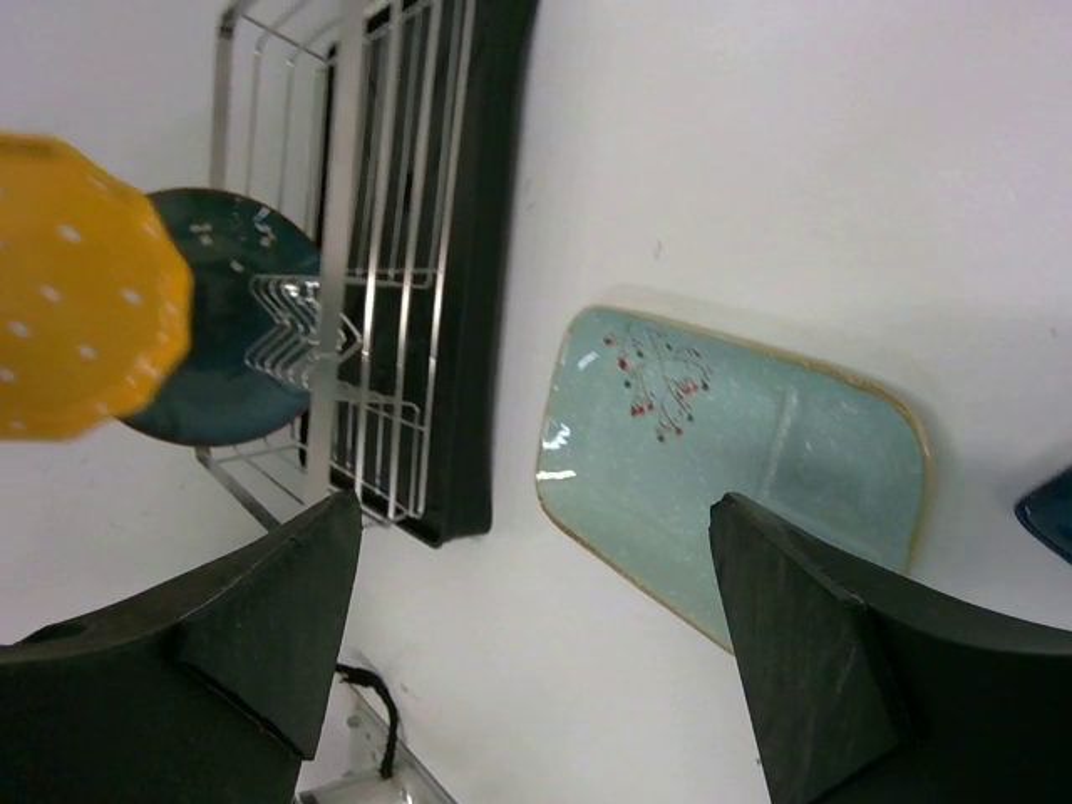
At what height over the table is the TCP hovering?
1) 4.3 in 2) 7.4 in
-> 2
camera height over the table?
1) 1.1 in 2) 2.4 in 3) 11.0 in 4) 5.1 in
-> 3
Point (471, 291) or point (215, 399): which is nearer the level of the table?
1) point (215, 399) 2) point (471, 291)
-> 2
